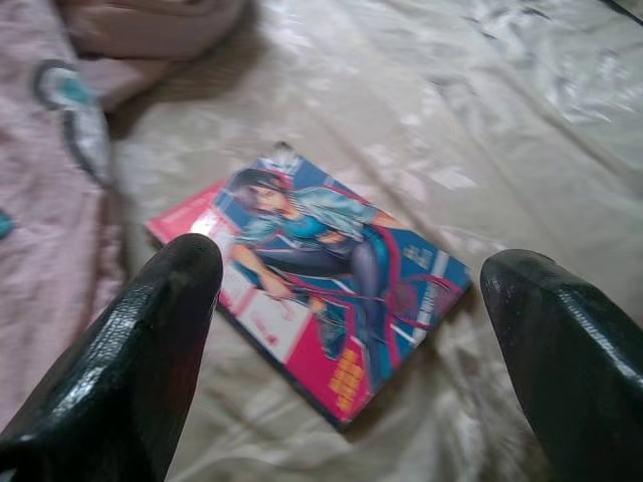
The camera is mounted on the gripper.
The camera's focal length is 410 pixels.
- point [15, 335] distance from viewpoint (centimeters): 22.1
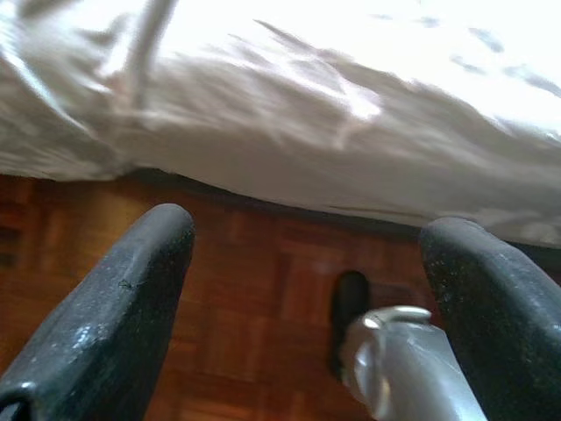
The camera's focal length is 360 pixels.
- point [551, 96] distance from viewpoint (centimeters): 24.1
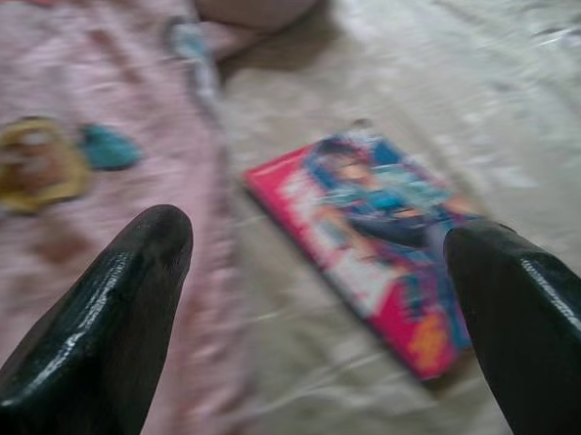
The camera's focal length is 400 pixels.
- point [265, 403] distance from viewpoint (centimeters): 22.4
